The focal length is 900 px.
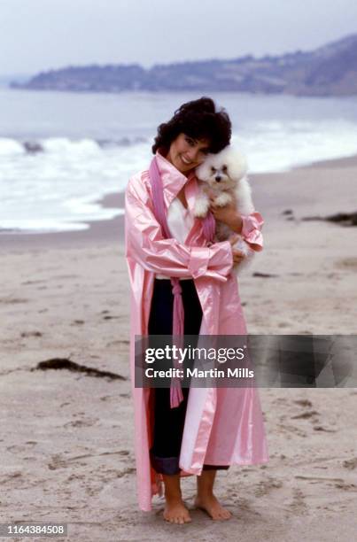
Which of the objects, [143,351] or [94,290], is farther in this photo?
[94,290]

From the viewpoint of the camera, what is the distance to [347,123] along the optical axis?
117 ft

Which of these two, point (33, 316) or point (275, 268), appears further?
point (275, 268)

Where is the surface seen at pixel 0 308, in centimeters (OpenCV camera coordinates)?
(-133, 28, 677)

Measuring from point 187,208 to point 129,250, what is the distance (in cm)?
27

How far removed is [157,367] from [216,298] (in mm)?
356

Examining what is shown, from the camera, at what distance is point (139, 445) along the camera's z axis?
3.41 m

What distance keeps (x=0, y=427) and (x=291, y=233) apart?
6273mm

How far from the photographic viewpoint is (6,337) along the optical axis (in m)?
5.97

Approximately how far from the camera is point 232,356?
3479mm

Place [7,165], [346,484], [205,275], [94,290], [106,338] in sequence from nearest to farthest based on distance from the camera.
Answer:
[205,275] < [346,484] < [106,338] < [94,290] < [7,165]

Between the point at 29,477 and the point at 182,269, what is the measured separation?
51.1 inches

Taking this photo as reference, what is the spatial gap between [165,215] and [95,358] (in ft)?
8.00

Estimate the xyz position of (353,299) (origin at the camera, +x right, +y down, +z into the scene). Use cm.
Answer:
(137, 23, 711)

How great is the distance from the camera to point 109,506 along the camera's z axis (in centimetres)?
371

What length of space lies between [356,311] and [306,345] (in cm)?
105

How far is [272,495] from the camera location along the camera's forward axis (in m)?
3.83

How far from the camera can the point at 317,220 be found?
11.2m

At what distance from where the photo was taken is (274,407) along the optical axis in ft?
16.2

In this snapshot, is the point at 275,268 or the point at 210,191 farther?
the point at 275,268

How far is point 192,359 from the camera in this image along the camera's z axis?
11.2ft

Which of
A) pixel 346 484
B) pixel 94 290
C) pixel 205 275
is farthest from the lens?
pixel 94 290

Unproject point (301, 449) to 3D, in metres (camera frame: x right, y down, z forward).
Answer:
(0.59, 0.86, 4.36)
